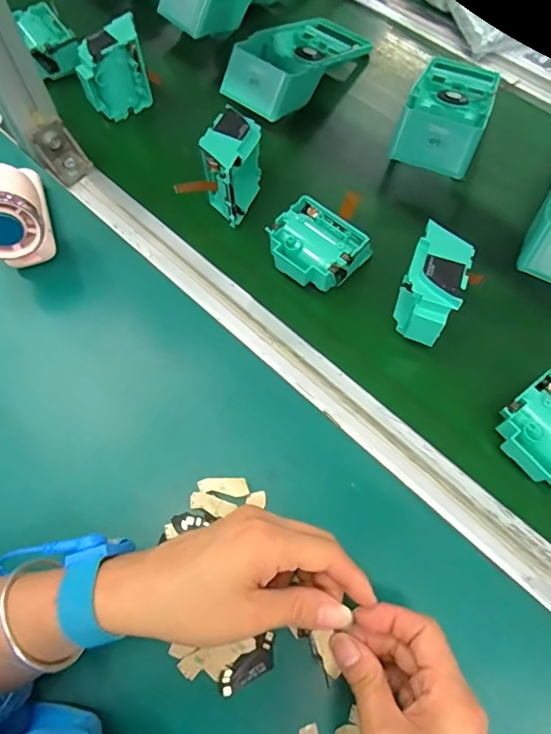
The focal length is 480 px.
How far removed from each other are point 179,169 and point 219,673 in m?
0.46

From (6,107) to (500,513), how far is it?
0.54 metres

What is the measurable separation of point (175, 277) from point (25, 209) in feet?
0.42

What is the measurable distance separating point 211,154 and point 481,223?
10.44 inches

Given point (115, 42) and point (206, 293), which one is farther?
point (115, 42)

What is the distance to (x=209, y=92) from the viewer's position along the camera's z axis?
21.30 inches

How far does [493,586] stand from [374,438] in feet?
0.43

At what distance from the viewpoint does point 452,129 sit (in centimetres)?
45.6

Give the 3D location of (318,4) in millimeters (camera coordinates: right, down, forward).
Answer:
(57, -488, 650)

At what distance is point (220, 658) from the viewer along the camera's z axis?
0.32 metres

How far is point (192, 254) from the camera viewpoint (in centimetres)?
45.1

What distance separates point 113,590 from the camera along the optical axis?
249 mm

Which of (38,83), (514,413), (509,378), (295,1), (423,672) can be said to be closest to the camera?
(423,672)

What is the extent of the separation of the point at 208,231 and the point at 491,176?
29.2 centimetres

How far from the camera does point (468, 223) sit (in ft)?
1.55

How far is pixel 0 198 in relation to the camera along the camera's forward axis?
37.7cm

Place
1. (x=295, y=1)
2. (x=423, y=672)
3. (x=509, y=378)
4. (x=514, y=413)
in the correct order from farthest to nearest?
(x=295, y=1) → (x=509, y=378) → (x=514, y=413) → (x=423, y=672)

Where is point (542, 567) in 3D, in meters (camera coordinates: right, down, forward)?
(0.187, 0.141, 0.338)

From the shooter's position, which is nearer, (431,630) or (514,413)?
(431,630)

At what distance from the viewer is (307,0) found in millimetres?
642

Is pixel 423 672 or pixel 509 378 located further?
pixel 509 378

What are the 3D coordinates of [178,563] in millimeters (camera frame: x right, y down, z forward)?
(-50, 101, 248)

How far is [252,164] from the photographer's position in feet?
1.57
